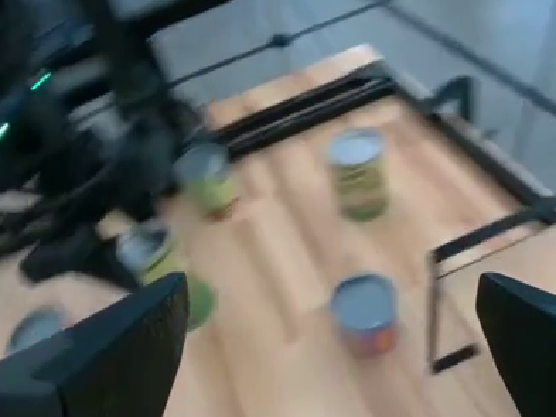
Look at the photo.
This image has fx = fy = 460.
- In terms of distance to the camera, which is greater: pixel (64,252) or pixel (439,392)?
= pixel (439,392)
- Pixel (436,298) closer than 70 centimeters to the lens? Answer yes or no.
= yes
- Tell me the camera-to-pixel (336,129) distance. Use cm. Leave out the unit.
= 73
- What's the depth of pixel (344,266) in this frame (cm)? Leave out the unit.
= 55
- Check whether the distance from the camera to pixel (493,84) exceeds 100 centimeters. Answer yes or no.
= yes
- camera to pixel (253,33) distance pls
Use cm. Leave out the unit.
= 289
